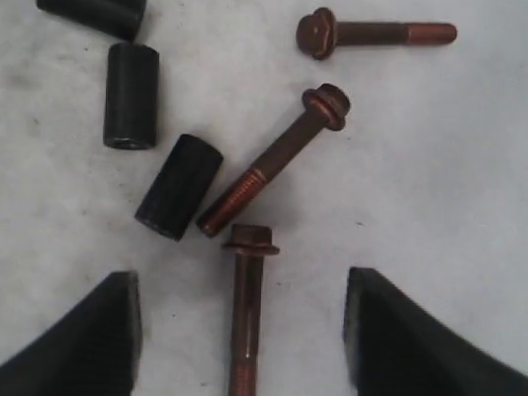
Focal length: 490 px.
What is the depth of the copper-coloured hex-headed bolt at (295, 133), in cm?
18.2
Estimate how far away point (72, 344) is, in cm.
8.3
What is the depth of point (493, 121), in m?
0.217
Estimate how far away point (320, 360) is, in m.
0.181
